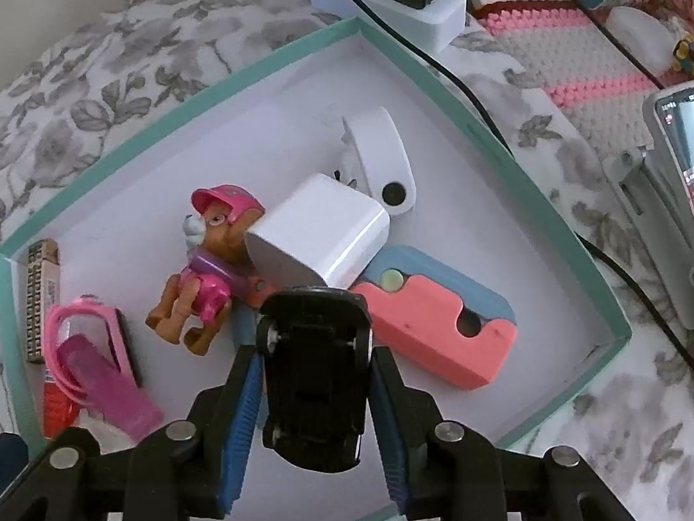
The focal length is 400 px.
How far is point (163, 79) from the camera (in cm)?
26.4
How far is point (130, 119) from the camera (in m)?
0.260
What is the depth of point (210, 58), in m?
0.262
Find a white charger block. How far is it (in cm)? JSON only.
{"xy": [318, 239], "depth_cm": 14.1}
